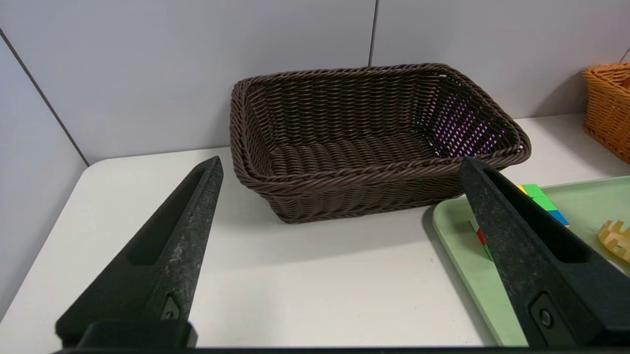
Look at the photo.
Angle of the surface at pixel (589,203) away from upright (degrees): 90 degrees
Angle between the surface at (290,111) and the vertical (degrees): 8 degrees
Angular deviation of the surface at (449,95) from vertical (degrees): 14 degrees
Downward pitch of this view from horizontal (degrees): 43 degrees
